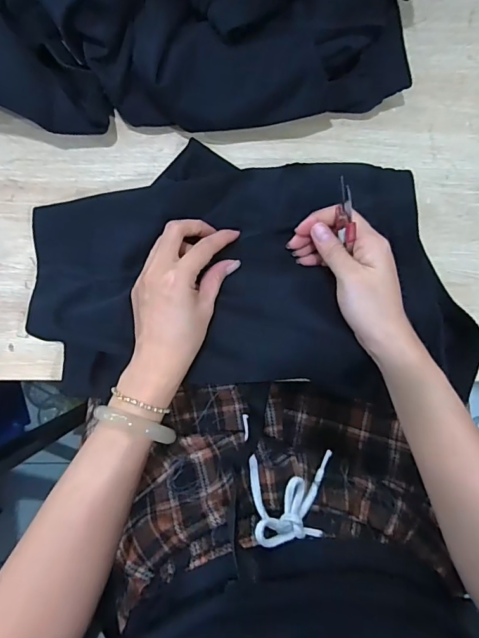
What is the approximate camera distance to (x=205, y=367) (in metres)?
0.400

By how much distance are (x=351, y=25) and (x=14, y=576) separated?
0.492 metres

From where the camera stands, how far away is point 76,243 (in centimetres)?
39.9

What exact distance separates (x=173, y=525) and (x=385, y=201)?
34.4 centimetres

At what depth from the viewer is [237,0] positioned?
33.0cm

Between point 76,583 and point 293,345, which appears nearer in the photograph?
point 76,583

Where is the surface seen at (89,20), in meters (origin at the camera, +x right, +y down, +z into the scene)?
(-0.126, -0.251, 0.345)

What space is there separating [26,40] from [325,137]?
0.286 metres

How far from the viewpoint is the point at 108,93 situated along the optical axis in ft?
1.236

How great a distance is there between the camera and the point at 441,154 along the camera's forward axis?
1.382ft

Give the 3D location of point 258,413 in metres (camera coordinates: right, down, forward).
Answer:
(0.020, 0.097, 0.447)

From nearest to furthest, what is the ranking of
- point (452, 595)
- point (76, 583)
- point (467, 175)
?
point (76, 583) → point (452, 595) → point (467, 175)

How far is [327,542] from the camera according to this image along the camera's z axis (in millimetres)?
353

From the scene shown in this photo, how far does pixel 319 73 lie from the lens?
36.3cm

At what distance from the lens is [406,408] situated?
1.143 feet

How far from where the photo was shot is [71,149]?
16.33 inches

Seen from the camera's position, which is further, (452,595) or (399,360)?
(452,595)

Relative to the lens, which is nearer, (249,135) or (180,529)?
(180,529)

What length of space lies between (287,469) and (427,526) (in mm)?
134

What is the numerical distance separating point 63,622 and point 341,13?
1.670 ft

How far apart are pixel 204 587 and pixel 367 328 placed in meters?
0.238

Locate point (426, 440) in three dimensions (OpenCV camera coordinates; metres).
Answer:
(0.149, 0.097, 0.342)

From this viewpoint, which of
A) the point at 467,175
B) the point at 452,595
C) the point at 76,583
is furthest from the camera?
the point at 467,175
